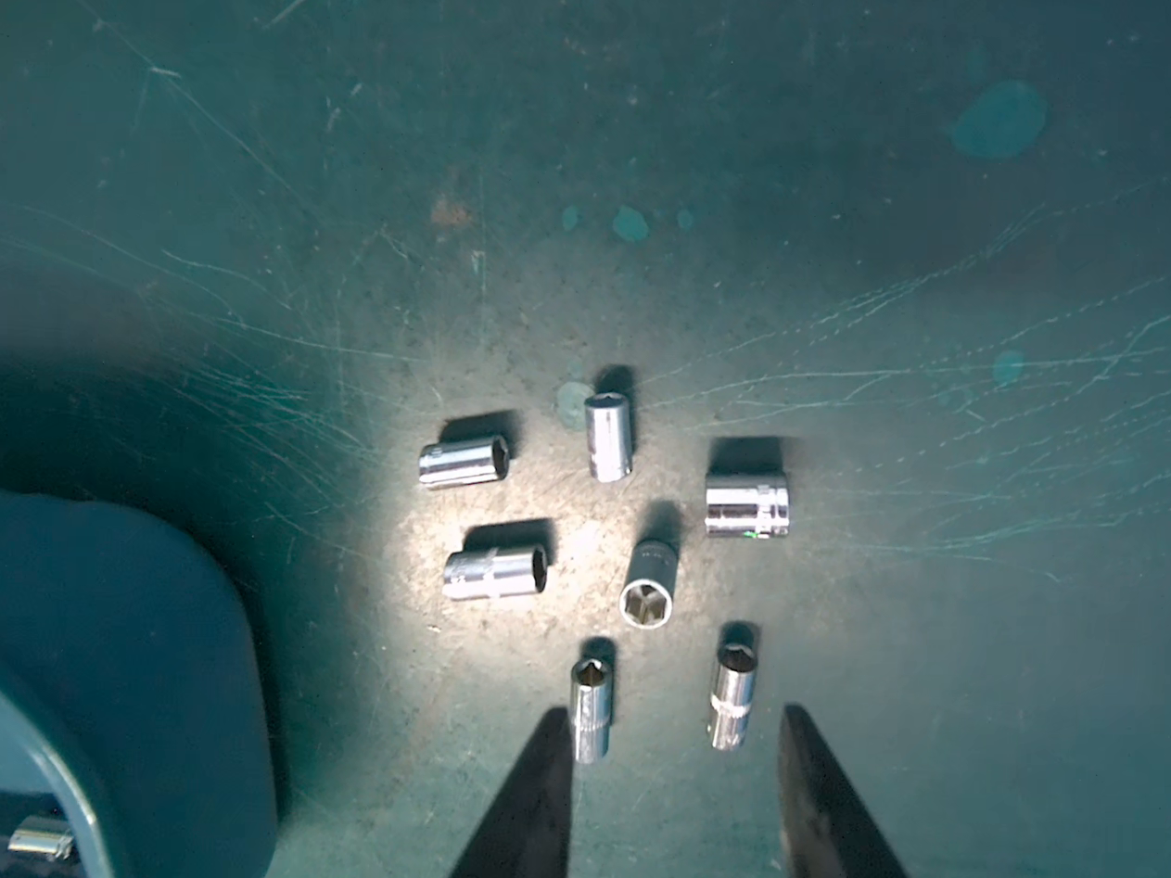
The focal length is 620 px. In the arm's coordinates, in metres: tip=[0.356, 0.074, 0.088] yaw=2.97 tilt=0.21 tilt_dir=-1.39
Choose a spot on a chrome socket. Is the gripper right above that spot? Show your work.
Chrome socket: at (484, 575)
Going straight down, the gripper lands at: (697, 529)
Offset right in the picture ~ -0.057 m
Offset up in the picture ~ -0.011 m
Picture right, in the arm's axes = (cos(yaw), sin(yaw)) = (cos(2.97), sin(2.97)) = (-0.985, 0.171)
Picture up, in the arm's axes = (-sin(yaw), cos(yaw)) = (-0.171, -0.985)
Move = offset right * picture right + offset up * picture up = -0.057 * (-0.985, 0.171) + (-0.011) * (-0.171, -0.985) = (0.058, 0.001) m
Goal = tip + move = (0.356, 0.074) + (0.058, 0.001) = (0.414, 0.075) m
Length of the move = sqrt(0.058**2 + 0.001**2) = 0.058 m
Lined up (within 0.02 m)? 0.058 >= 0.02, so no
